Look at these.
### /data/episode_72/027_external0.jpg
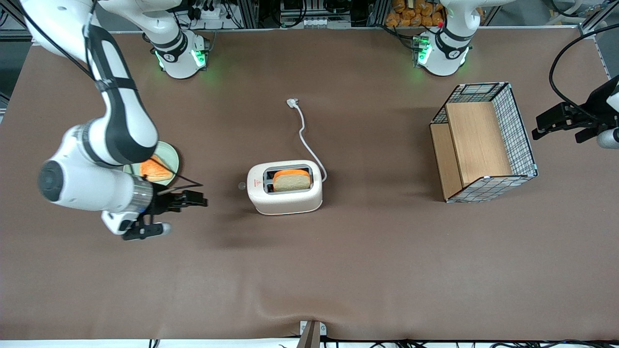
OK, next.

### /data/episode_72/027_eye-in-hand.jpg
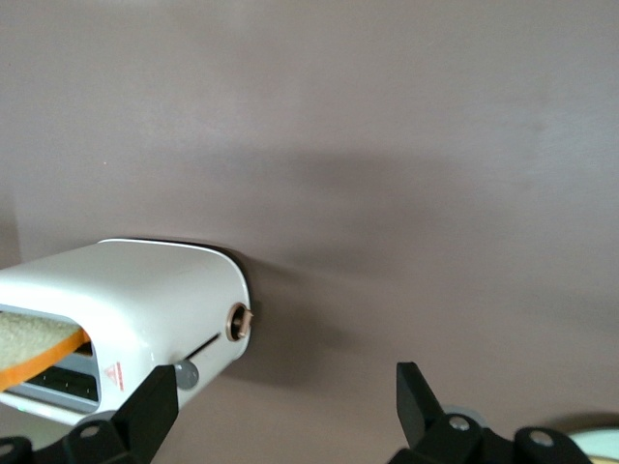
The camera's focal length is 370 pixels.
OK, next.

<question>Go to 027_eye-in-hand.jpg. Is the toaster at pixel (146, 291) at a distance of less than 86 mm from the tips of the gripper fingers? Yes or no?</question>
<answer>No</answer>
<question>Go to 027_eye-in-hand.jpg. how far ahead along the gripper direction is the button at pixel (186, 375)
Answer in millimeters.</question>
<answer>120 mm</answer>
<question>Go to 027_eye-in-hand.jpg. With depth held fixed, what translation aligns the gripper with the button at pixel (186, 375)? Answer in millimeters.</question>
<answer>88 mm to the left; 72 mm down</answer>
